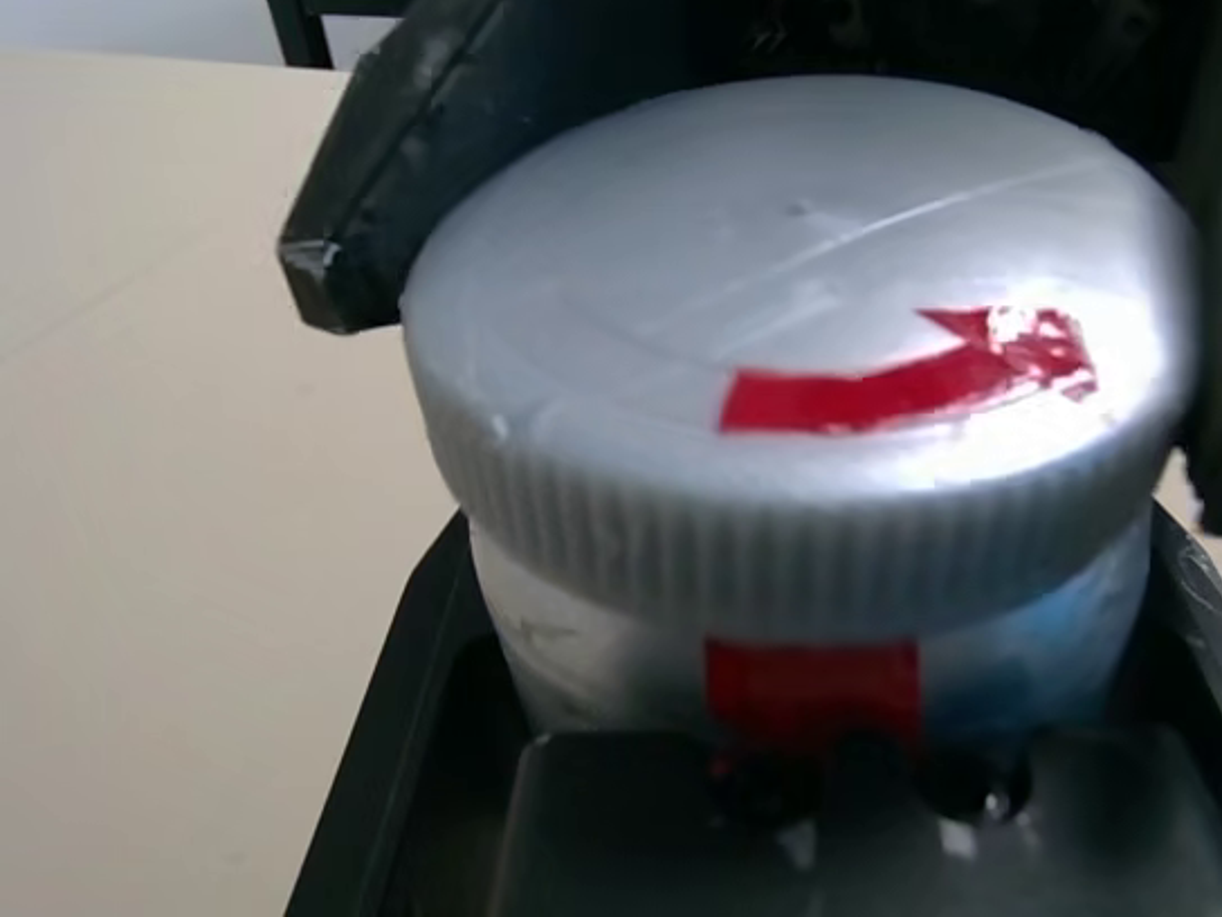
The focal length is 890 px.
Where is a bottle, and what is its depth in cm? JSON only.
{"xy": [791, 655], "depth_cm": 5.9}
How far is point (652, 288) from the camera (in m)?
0.067
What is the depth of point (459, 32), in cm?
8.9
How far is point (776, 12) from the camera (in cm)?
13.0
